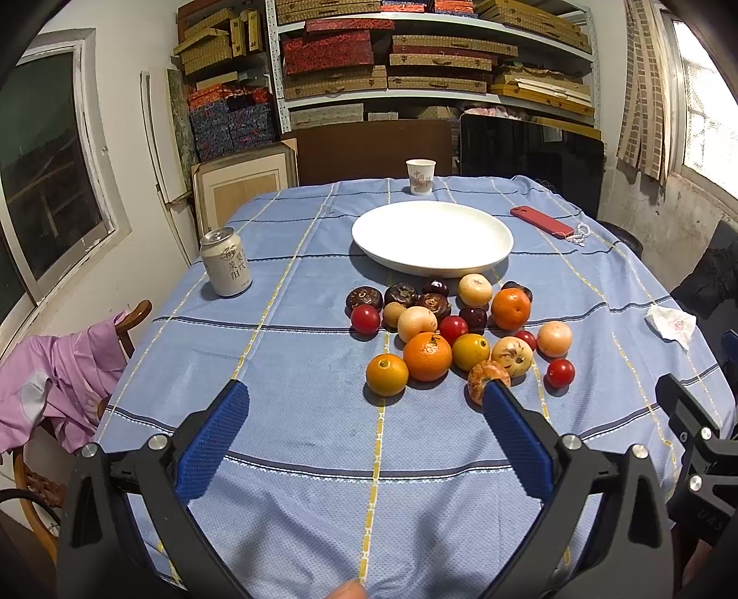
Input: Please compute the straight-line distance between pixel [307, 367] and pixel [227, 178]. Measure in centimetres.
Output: 147.2 cm
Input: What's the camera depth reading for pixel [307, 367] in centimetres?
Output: 28.2 cm
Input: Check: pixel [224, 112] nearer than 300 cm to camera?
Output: Yes
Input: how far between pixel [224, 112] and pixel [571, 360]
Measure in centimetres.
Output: 185.1 cm
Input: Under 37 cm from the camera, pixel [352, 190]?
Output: No
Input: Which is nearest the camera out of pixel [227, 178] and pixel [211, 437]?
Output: Pixel [211, 437]
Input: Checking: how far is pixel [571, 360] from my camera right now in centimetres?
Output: 24.9 cm
